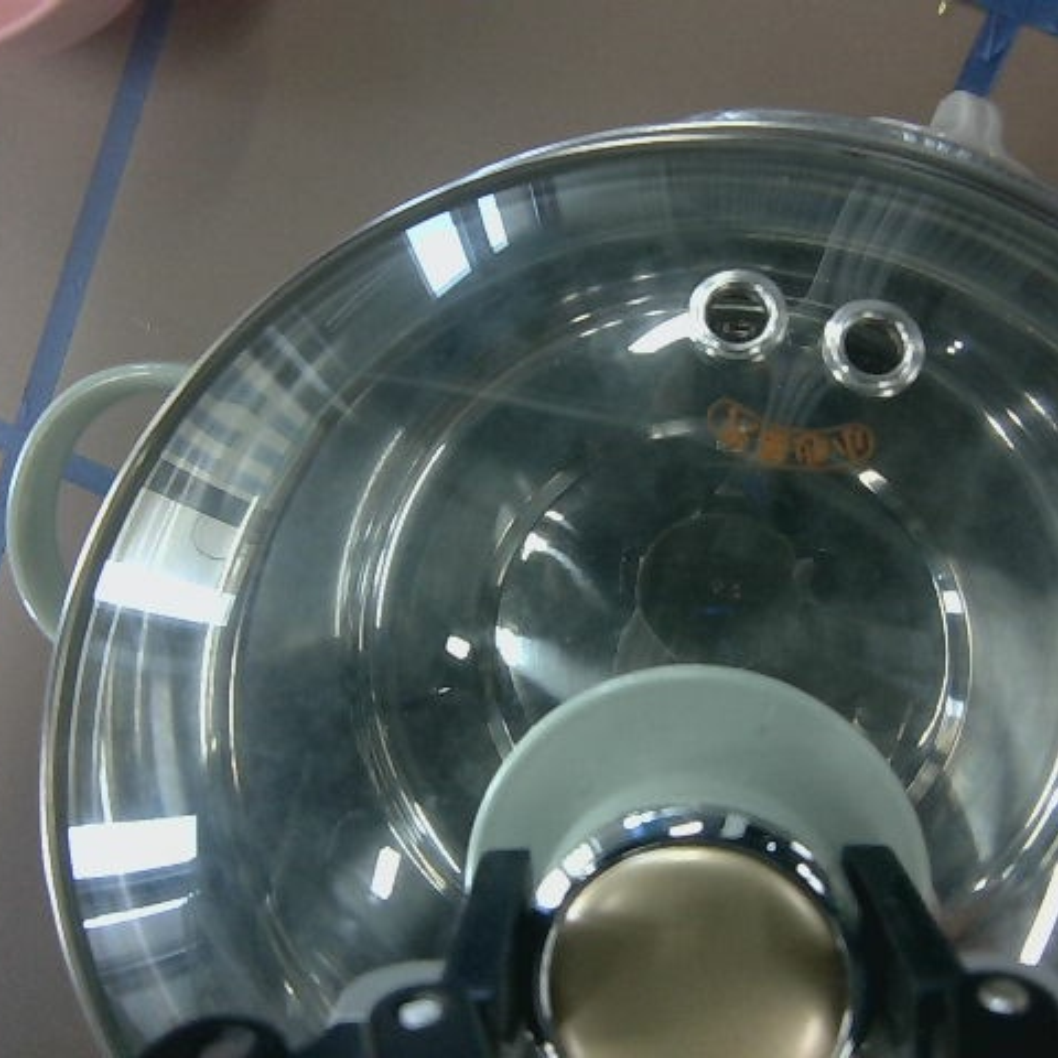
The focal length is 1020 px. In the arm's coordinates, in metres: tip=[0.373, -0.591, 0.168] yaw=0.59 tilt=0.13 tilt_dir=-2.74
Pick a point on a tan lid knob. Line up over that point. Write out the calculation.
Tan lid knob: pixel (702, 970)
Spot straight below the gripper: (684, 905)
Offset right in the picture: about 0.004 m
Offset up in the picture: about 0.004 m
Picture right, in the arm's axes = (cos(yaw), sin(yaw)) = (cos(0.59), sin(0.59)) = (0.831, 0.556)
Picture up, in the arm's axes = (-sin(yaw), cos(yaw)) = (-0.556, 0.831)
Move = offset right * picture right + offset up * picture up = 0.004 * (0.831, 0.556) + 0.004 * (-0.556, 0.831) = (0.001, 0.006) m
Target = tip + move = (0.373, -0.591) + (0.001, 0.006) = (0.374, -0.585) m
Distance to move = sqrt(0.001^2 + 0.006^2) = 0.006 m
Lined up before the move (within 0.02 m)? 0.006 < 0.02, so yes
